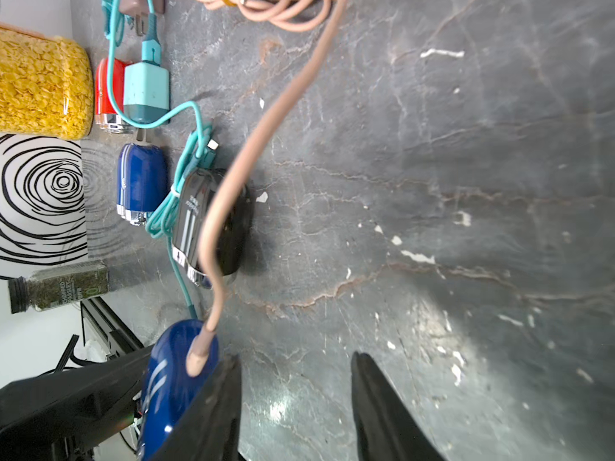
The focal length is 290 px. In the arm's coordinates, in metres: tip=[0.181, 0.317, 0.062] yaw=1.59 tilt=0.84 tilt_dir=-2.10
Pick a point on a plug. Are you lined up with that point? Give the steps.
Plug: pixel (200, 352)
Spot straight below the gripper: (375, 315)
Error right in the picture ~ -0.046 m
Error up in the picture ~ -0.009 m
Picture right, in the arm's axes = (cos(yaw), sin(yaw)) = (cos(1.59), sin(1.59)) = (-0.019, 1.000)
Picture up, in the arm's axes = (-sin(yaw), cos(yaw)) = (-1.000, -0.019)
Move = error right * picture right + error up * picture up = -0.046 * (-0.019, 1.000) + (-0.009) * (-1.000, -0.019) = (0.010, -0.046) m
Target = tip + move = (0.181, 0.317) + (0.010, -0.046) = (0.191, 0.271) m
Distance to move = sqrt(0.010**2 + (-0.046)**2) = 0.047 m
Lined up (within 0.02 m)? 0.047 >= 0.02, so no
